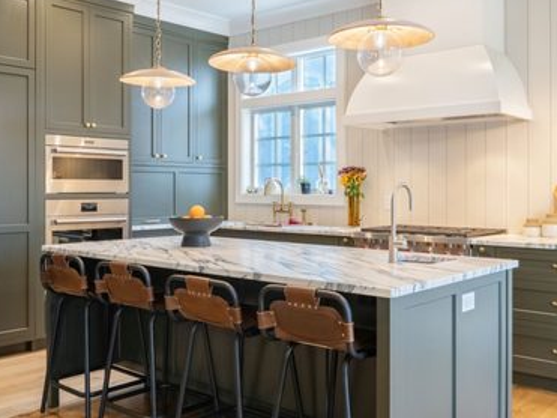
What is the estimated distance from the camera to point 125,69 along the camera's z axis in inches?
200

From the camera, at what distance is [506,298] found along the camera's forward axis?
2.76 m

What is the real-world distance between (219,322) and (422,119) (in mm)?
2543

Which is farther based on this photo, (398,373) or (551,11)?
(551,11)

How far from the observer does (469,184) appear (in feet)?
15.4

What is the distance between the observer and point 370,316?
8.18ft

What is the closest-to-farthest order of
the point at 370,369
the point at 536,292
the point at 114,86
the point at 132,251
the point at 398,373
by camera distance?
the point at 398,373
the point at 370,369
the point at 132,251
the point at 536,292
the point at 114,86

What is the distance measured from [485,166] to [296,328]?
292 cm

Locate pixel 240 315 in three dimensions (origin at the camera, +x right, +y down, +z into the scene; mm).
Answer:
(-156, 435, 2493)

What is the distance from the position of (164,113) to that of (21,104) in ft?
5.15

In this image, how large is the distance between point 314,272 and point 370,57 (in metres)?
1.05

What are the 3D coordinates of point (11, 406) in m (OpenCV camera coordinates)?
(-1.53, 1.13, 3.45)

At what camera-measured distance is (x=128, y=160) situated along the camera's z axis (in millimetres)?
5139

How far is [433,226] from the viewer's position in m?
4.84

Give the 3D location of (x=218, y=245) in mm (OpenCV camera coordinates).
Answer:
(-355, 215, 3542)

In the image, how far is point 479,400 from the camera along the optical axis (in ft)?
8.54

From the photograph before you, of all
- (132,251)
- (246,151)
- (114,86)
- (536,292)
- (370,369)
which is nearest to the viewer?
(370,369)

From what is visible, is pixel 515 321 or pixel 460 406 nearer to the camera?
pixel 460 406

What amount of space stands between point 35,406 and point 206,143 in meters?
3.33

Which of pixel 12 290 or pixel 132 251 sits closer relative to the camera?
pixel 132 251

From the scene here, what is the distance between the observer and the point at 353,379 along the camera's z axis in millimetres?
2647

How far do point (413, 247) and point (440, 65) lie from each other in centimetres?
133

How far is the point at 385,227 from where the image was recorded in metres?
4.85
